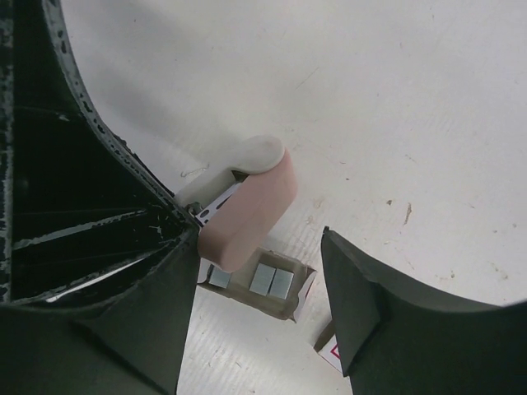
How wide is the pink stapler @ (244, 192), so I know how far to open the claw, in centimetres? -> 6 cm
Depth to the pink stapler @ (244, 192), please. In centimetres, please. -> 14 cm
